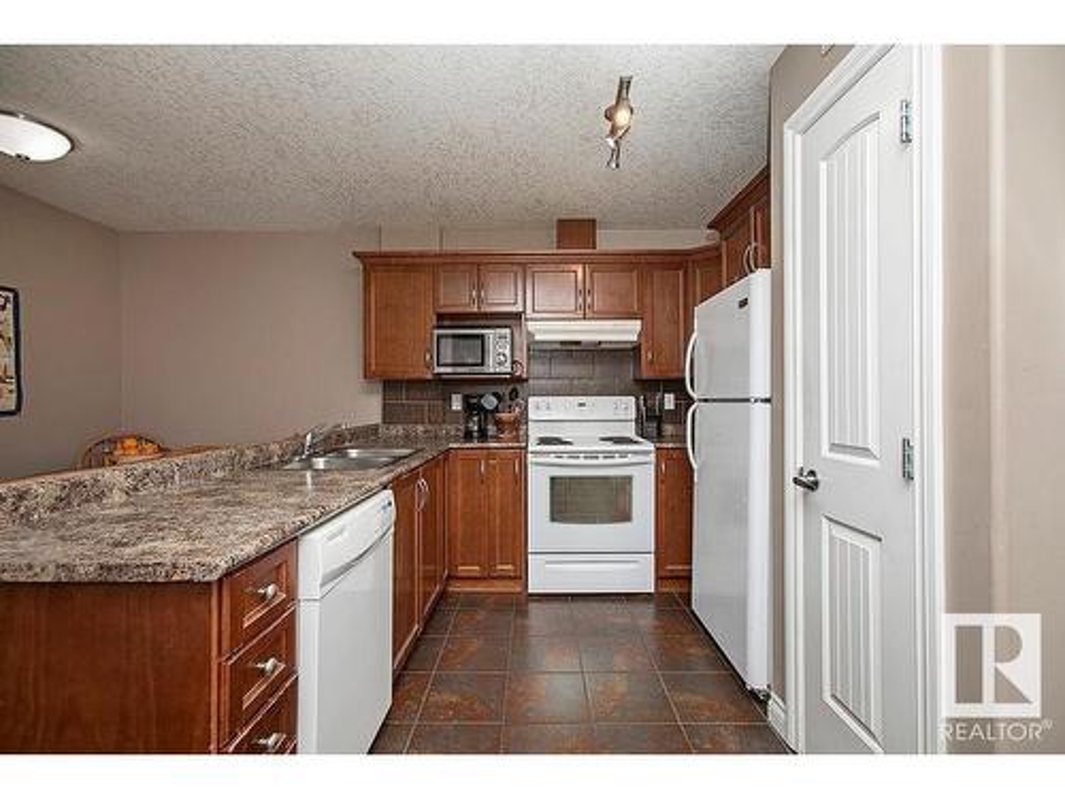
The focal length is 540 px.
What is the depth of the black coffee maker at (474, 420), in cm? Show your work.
Edges: (476, 394), (476, 441)
Physical span ≈ 33.5 cm
Span in the image = 441 - 394 = 47 px
Depth = focal length × physical span / span in the image = 540 × 33.5 / 47 = 384.9 cm
